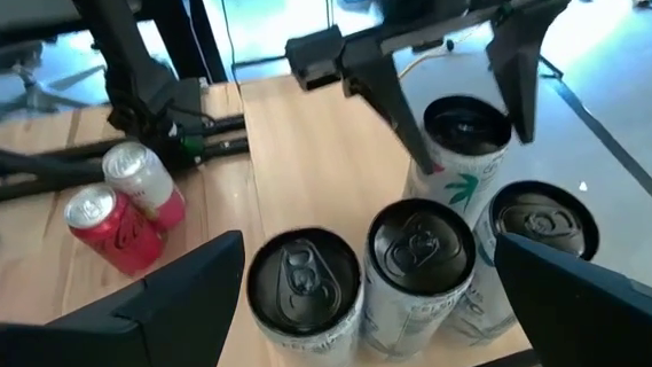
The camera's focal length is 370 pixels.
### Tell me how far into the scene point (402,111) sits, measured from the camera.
0.213 m

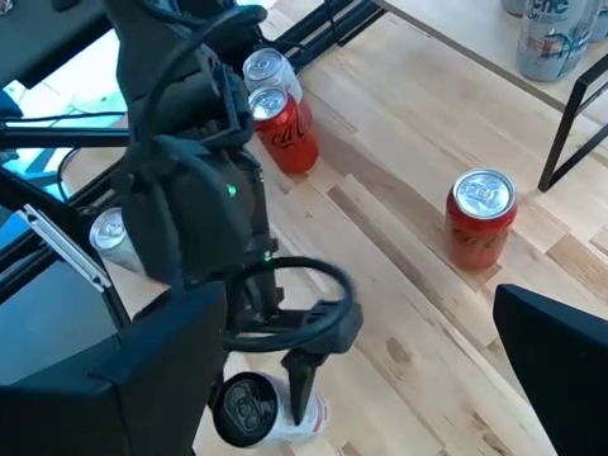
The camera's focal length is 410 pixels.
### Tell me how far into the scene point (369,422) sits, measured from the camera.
0.427 m

